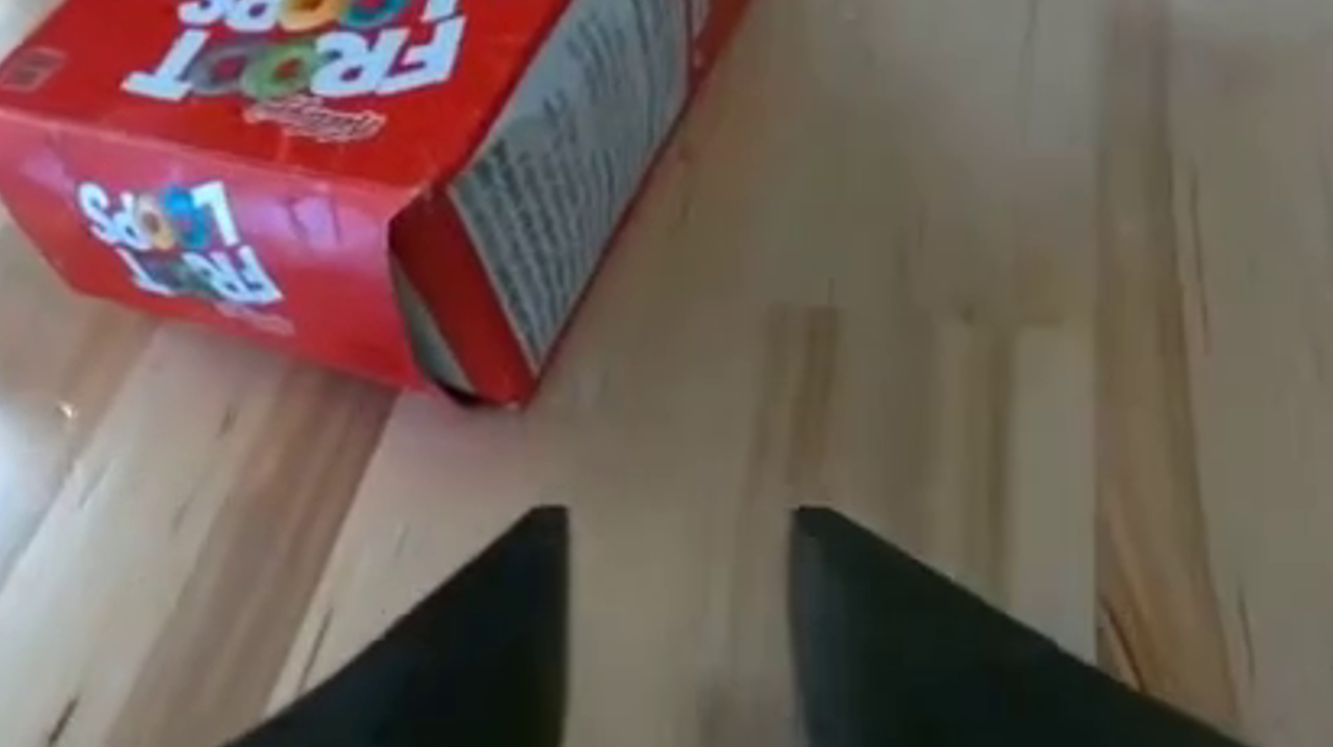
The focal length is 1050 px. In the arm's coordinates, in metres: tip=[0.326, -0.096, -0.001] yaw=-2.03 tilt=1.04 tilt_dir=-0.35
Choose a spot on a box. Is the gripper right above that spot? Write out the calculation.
Box: at (321, 127)
Spot straight below the gripper: (705, 601)
Error right in the picture ≈ -0.036 m
Error up in the picture ≈ 0.042 m
Picture right, in the arm's axes = (cos(yaw), sin(yaw)) = (cos(-2.03), sin(-2.03)) = (-0.443, -0.896)
Picture up, in the arm's axes = (-sin(yaw), cos(yaw)) = (0.896, -0.443)
Move = error right × picture right + error up × picture up = -0.036 × (-0.443, -0.896) + 0.042 × (0.896, -0.443) = (0.054, 0.014) m
Goal = tip + move = (0.326, -0.096) + (0.054, 0.014) = (0.380, -0.082) m
Distance to move = √(0.054² + 0.014²) = 0.056 m
Lined up (within 0.02 m)? 0.056 ≥ 0.02, so no
